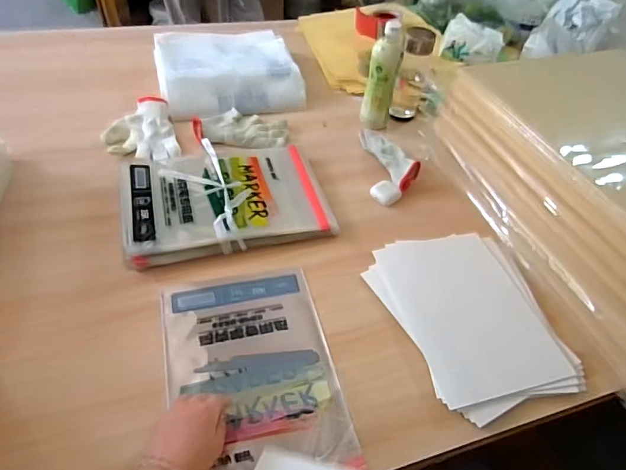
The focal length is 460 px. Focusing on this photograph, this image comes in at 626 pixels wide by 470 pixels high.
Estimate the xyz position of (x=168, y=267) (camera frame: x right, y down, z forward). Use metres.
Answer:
(-0.217, 0.049, 0.690)

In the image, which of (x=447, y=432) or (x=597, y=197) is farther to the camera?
(x=597, y=197)

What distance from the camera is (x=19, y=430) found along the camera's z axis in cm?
52.9

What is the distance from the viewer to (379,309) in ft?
2.248

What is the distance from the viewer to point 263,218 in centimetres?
75.2

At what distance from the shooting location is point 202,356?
604 millimetres

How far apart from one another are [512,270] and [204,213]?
1.645ft

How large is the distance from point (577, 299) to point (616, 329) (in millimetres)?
62

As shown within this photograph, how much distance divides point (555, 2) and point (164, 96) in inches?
43.09

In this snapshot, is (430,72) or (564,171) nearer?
(564,171)

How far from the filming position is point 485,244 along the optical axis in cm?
76.7

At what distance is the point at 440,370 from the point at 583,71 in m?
0.801

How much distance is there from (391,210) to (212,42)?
2.001 ft

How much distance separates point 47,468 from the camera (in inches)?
20.13

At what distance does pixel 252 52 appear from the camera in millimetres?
1064

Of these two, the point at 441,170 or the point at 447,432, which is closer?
the point at 447,432

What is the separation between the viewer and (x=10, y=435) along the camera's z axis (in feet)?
1.714

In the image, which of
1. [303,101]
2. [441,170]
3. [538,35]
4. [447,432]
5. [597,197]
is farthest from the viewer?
[538,35]

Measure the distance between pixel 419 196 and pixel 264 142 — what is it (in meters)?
0.322

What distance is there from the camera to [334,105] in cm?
104.3

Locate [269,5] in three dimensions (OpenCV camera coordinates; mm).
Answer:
(-237, -1249, 2496)

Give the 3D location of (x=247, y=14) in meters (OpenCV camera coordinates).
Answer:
(-0.304, -1.015, 2.109)

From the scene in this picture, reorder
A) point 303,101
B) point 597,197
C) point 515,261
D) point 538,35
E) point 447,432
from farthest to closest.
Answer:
point 538,35 > point 303,101 > point 515,261 > point 597,197 > point 447,432
